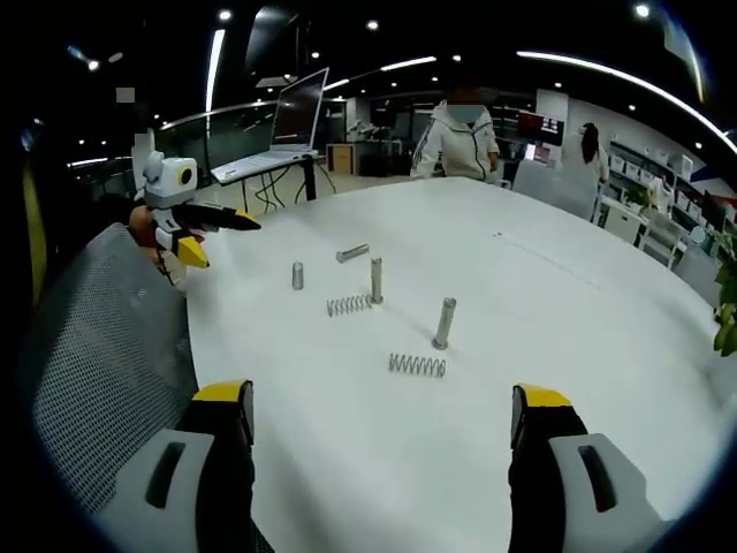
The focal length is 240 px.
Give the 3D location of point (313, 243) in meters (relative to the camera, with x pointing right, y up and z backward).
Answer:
(-0.121, 0.070, -0.442)

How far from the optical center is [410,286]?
33.2 centimetres

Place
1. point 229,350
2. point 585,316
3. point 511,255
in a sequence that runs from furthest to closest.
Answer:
1. point 511,255
2. point 585,316
3. point 229,350

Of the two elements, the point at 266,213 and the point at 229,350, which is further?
the point at 266,213

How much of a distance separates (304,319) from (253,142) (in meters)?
6.05

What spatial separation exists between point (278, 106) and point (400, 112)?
208.36 inches

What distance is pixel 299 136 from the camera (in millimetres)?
566

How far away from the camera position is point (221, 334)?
24.6 centimetres

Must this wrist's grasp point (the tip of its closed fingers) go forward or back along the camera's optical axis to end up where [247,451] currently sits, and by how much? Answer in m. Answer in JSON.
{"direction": "back", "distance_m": 0.063}

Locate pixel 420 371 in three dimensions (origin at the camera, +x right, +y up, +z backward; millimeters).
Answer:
(40, -85, -216)

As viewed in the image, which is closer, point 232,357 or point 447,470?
point 447,470

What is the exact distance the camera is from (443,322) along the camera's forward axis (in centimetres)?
22.2

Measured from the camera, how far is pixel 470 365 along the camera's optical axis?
21.9cm

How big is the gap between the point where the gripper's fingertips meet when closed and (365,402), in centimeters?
7.8

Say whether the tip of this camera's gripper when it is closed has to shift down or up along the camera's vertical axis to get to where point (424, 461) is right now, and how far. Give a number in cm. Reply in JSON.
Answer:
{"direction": "down", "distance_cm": 7.3}

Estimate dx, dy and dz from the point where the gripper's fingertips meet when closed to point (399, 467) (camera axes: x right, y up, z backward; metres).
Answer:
(0.011, -0.075, -0.015)

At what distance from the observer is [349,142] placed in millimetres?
4750

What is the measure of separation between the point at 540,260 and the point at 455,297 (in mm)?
245

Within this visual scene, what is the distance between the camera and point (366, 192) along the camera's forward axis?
75.6cm

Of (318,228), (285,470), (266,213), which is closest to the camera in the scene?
(285,470)

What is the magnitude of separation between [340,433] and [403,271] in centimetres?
24.9

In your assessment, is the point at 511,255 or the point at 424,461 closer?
the point at 424,461

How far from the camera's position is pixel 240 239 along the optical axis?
474 millimetres

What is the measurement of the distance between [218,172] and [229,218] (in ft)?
1.44

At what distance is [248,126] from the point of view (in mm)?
4272

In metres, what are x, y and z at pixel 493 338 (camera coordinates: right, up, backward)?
(0.130, -0.064, -0.248)

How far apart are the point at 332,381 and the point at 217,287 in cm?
25.6
